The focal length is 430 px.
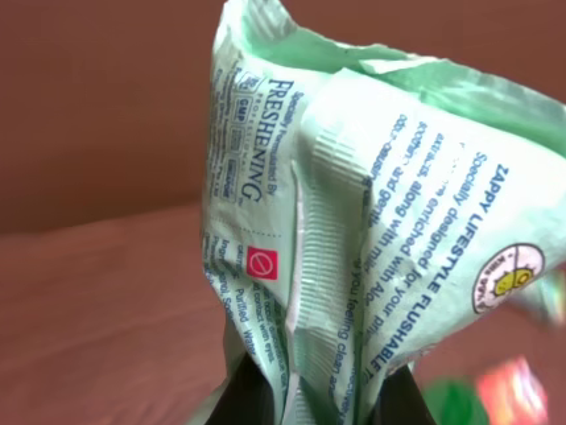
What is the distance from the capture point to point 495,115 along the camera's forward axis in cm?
7.3

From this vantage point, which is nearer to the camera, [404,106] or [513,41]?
[404,106]

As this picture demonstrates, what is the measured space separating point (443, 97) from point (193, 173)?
0.555m

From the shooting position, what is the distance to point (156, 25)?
1.391 ft

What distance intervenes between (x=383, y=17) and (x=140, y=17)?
0.884 ft

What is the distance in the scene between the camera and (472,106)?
0.074 meters

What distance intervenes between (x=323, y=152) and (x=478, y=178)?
24 mm

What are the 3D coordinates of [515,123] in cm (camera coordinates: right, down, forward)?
(4.0, -1.5, 7.3)

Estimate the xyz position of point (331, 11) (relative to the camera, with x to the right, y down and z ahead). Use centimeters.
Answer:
(5.4, -22.0, 46.6)

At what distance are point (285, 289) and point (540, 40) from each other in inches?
27.64

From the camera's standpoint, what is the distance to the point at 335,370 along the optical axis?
0.069 meters

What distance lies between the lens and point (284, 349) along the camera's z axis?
74mm

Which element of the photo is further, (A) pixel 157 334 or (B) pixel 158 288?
(B) pixel 158 288

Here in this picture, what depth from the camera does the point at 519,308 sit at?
1.827 feet

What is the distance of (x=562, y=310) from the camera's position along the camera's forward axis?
0.559 metres

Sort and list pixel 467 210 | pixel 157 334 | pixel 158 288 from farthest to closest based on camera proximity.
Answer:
1. pixel 158 288
2. pixel 157 334
3. pixel 467 210

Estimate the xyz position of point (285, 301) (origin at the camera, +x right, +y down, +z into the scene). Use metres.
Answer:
(0.000, 0.015, 0.073)

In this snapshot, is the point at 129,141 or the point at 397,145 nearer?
the point at 397,145

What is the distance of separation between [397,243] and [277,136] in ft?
0.087

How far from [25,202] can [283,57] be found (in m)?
0.586

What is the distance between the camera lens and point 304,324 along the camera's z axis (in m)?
0.072

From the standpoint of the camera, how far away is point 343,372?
69 millimetres

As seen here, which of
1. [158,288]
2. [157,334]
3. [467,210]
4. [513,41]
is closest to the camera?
[467,210]
